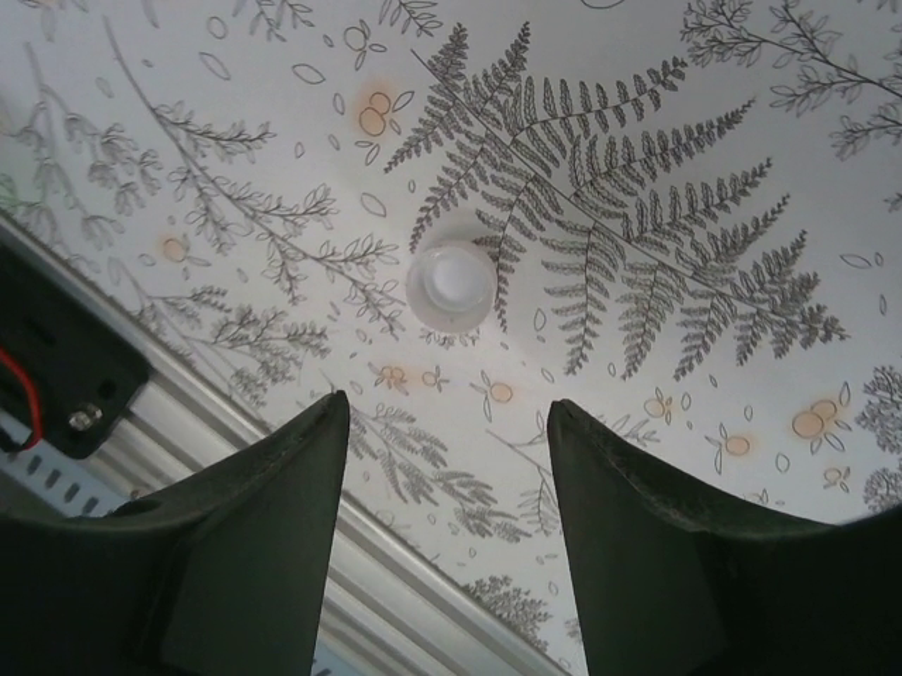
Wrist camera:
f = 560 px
> How far from the camera would you say the small white bottle cap at x=453, y=282 is, in millimeters? Tell me briefly.
Around 192 millimetres.
> Would a 16 millimetres slot accommodate the small white bottle cap at x=453, y=282 widthwise? True or false?
false
